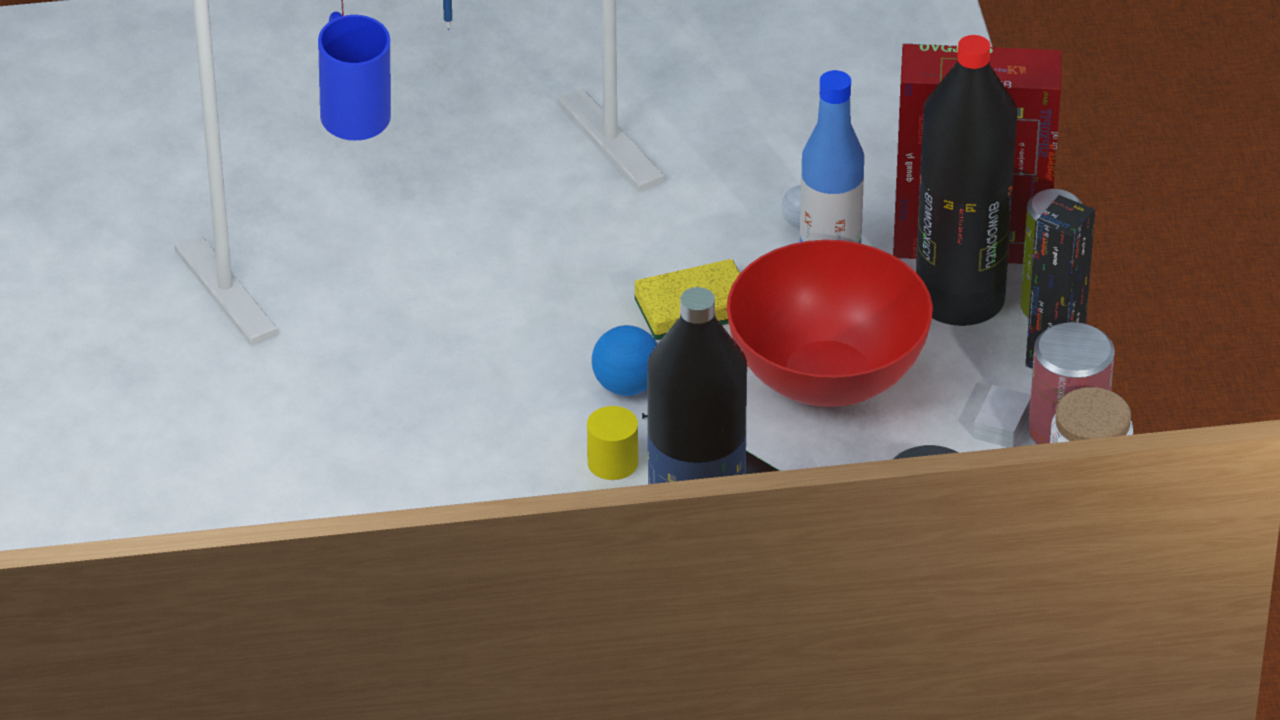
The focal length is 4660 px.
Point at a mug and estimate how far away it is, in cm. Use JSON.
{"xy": [354, 76], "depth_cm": 435.4}
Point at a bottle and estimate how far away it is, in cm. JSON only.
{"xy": [966, 189], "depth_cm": 436.9}
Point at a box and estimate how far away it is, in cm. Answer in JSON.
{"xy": [1060, 268], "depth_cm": 433.6}
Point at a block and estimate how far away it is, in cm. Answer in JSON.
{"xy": [1002, 416], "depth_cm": 436.1}
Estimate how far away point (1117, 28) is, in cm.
625.2
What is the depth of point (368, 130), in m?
4.41
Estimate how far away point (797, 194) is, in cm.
456.6
